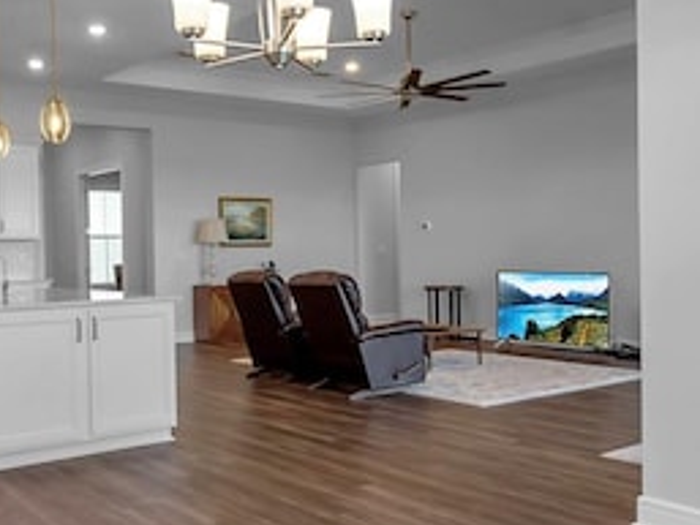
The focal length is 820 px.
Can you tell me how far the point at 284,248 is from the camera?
37.1 ft

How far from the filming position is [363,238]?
12.4m

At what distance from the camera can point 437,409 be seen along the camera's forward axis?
5.84 m

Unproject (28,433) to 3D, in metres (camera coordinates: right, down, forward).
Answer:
(-1.72, 0.92, 4.17)

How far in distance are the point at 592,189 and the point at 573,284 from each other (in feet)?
3.46

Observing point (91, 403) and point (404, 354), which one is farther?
point (404, 354)

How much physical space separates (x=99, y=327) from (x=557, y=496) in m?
2.50

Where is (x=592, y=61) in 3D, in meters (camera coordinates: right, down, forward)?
(2.42, -2.05, 8.83)

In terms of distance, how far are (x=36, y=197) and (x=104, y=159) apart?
9.46 feet

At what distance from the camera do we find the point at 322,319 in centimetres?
637

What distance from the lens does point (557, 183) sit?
9.67 meters

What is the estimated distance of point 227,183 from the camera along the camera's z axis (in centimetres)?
1065

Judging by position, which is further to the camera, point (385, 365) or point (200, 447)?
point (385, 365)

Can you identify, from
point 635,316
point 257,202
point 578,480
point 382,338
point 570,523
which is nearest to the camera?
point 570,523

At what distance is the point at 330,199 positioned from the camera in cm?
1192

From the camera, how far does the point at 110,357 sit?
4.52 metres

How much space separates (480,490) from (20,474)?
2.29m

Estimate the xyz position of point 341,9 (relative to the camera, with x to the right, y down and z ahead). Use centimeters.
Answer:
(-11, -229, 750)

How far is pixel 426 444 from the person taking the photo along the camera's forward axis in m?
4.80

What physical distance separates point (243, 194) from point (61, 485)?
724cm

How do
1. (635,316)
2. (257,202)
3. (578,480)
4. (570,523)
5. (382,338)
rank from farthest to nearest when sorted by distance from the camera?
(257,202) > (635,316) > (382,338) > (578,480) > (570,523)

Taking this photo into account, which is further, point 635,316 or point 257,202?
point 257,202

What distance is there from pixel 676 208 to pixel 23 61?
6.55 meters
